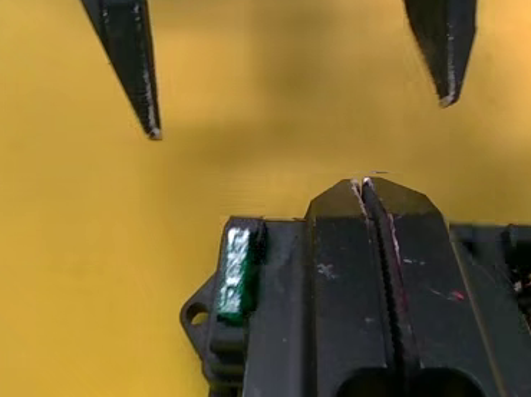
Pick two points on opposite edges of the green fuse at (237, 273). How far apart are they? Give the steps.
Physical size ≈ 2.1 cm
Opposite edges: (233, 324), (241, 228)
Size in pixels = √((241 − 233)² + (324 − 228)²) = 96 px
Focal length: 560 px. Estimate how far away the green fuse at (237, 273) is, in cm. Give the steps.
Distance = focal length × physical size ÷ size in pixels = 560 × 2.1 ÷ 96 = 12.2 cm
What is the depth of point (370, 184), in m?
0.095
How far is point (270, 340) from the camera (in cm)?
6.2
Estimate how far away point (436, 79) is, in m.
0.148
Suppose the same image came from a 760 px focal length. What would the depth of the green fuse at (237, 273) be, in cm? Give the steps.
Distance = focal length × physical size ÷ size in pixels = 760 × 2.1 ÷ 96 = 16.6 cm
